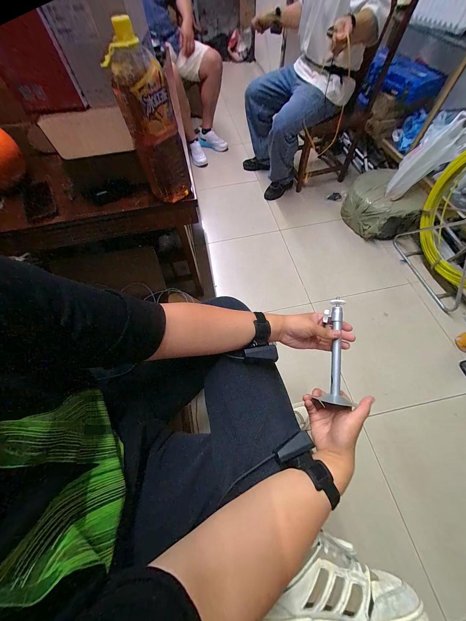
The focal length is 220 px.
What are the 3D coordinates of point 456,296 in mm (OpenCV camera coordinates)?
(1218, -79, 1201)

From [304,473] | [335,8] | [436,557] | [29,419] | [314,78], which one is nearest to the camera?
[29,419]

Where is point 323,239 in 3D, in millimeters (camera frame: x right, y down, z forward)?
(563, -444, 1372)

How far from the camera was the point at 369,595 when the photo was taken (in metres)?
0.31

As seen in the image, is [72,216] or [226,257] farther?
[226,257]

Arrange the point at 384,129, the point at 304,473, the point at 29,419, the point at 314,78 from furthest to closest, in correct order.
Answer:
the point at 384,129 → the point at 314,78 → the point at 304,473 → the point at 29,419

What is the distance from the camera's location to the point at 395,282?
1320 millimetres

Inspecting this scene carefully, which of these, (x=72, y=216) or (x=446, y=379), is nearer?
(x=72, y=216)

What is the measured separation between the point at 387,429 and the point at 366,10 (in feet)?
5.82

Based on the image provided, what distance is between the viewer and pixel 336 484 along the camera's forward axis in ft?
1.12

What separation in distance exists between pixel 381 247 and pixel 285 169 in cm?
87.6

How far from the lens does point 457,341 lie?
1125 millimetres

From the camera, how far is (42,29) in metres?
0.41

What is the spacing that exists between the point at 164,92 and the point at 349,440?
72.5 cm

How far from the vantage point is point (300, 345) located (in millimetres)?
476

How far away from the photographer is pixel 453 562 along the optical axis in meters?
0.78

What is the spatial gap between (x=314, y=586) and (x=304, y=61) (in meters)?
1.97

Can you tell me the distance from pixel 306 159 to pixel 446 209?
0.94 m

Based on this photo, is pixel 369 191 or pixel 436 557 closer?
pixel 436 557

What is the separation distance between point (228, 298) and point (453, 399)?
123.3 cm

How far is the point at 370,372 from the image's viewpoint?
1.08m

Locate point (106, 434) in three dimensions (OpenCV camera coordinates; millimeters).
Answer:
(-197, 193, 345)

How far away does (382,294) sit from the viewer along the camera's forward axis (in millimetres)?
1293
